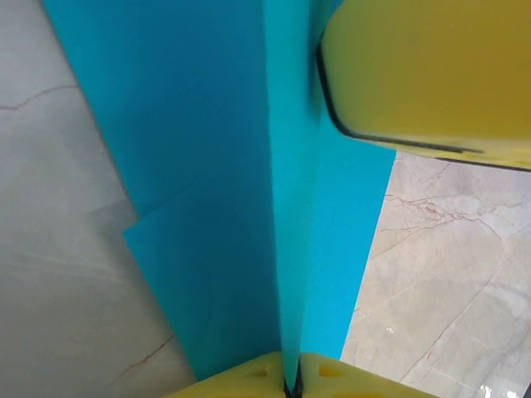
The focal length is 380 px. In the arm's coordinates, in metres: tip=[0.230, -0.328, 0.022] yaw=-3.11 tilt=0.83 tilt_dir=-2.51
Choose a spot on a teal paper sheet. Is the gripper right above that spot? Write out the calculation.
Teal paper sheet: pixel (255, 200)
Where the gripper would land: (280, 366)
Gap right in the picture ≈ -0.011 m
Gap up in the picture ≈ 0.042 m
Picture right, in the arm's axes = (cos(yaw), sin(yaw)) = (cos(-3.11), sin(-3.11)) = (-1.000, -0.032)
Picture up, in the arm's axes = (-sin(yaw), cos(yaw)) = (0.032, -1.000)
Move = gap right × picture right + gap up × picture up = -0.011 × (-1.000, -0.032) + 0.042 × (0.032, -1.000) = (0.012, -0.042) m
New position = tip + move = (0.230, -0.328) + (0.012, -0.042) = (0.242, -0.370) m
Length of the move = √(0.012² + (-0.042)²) = 0.044 m
Lined up (within 0.02 m)? 0.044 ≥ 0.02, so no
